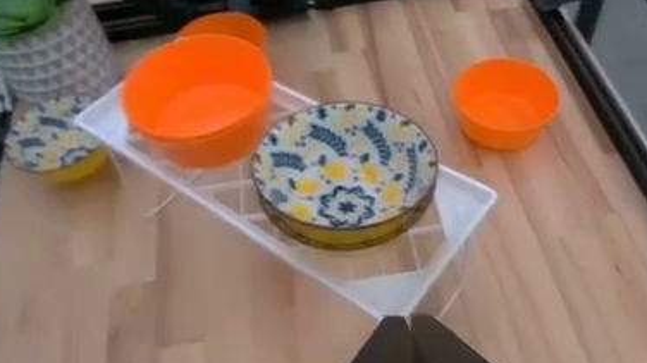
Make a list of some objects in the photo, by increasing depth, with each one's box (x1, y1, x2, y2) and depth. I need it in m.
1. white dish rack: [76, 83, 497, 318], 0.391 m
2. blue floral patterned bowl: [253, 102, 439, 249], 0.411 m
3. orange plastic bowl: [122, 34, 272, 167], 0.486 m
4. blue floral patterned bowl: [5, 95, 107, 182], 0.659 m
5. orange plastic bowl: [453, 58, 561, 150], 0.677 m

